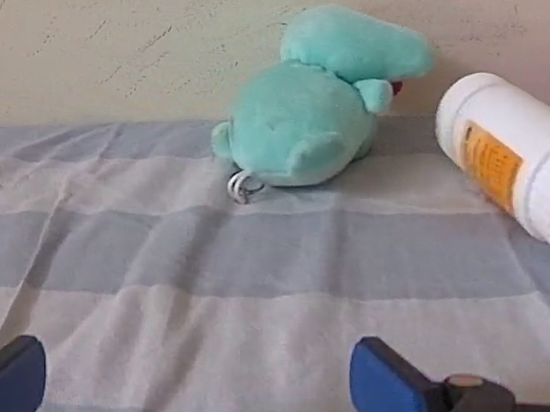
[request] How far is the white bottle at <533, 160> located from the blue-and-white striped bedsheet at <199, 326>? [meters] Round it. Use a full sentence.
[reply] The estimated distance from the blue-and-white striped bedsheet at <199, 326> to the white bottle at <533, 160> is 0.15 m.
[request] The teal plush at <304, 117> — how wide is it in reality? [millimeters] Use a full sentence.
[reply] To fit around the teal plush at <304, 117>, the fingers should spread 58 mm.
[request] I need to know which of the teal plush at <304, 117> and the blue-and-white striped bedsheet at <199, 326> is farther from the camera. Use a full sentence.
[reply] Comparing how far the teal plush at <304, 117> and the blue-and-white striped bedsheet at <199, 326> are from the camera, the farther is the teal plush.
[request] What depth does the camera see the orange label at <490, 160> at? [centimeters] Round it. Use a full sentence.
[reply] From where the picture was taken, the orange label at <490, 160> is about 26 cm away.
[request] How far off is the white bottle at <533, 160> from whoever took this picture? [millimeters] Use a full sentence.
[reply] Seen from the camera, the white bottle at <533, 160> lies at a depth of 229 mm.
